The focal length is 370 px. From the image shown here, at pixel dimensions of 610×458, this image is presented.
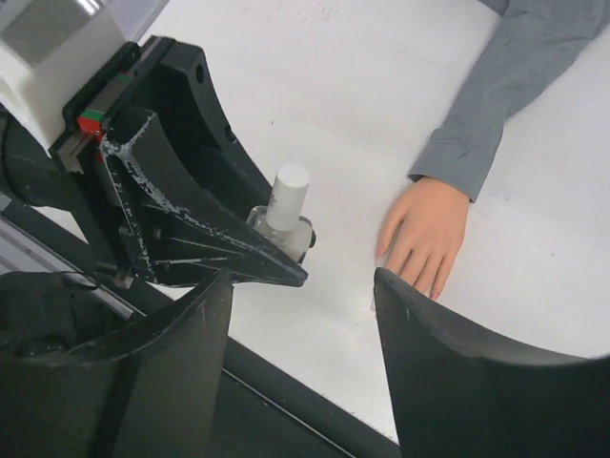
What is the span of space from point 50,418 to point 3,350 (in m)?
0.36

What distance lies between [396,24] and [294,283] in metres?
0.48

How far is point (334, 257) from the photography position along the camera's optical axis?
0.45 m

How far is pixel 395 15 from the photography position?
533 mm

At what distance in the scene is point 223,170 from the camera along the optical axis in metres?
0.18

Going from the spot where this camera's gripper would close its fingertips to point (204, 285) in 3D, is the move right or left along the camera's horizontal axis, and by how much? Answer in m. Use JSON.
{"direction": "left", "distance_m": 0.032}

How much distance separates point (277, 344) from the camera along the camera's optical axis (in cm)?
43.4

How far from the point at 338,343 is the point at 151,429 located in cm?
36.6

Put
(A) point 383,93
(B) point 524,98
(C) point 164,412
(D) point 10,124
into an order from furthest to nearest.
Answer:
(A) point 383,93
(B) point 524,98
(D) point 10,124
(C) point 164,412

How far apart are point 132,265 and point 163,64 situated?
94 mm

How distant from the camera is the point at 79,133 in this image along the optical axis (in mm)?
125

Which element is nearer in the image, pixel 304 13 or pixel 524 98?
pixel 524 98

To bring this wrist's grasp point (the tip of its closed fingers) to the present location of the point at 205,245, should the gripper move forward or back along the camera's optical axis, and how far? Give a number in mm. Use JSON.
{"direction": "forward", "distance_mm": 33}

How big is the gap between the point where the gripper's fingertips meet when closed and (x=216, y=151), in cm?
7.4

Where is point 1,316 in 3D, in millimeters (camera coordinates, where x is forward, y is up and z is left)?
(328, -73, 272)

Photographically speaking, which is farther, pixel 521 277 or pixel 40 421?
pixel 521 277

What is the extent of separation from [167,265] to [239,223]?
0.05 metres

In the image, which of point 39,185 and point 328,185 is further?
point 328,185

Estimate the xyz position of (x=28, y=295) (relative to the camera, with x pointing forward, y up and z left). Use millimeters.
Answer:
(351, -59, 265)

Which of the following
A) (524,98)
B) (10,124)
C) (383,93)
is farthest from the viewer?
(383,93)

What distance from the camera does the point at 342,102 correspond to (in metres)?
0.51

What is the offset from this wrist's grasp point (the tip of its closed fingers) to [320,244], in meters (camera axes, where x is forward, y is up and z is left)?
(0.307, 0.004, -0.019)

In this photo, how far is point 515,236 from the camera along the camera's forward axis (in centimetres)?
42.2

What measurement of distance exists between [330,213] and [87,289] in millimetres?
322

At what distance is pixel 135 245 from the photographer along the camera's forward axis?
163mm

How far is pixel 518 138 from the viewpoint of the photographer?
1.479 ft

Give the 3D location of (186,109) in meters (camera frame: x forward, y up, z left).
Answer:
(0.158, 0.053, 0.051)
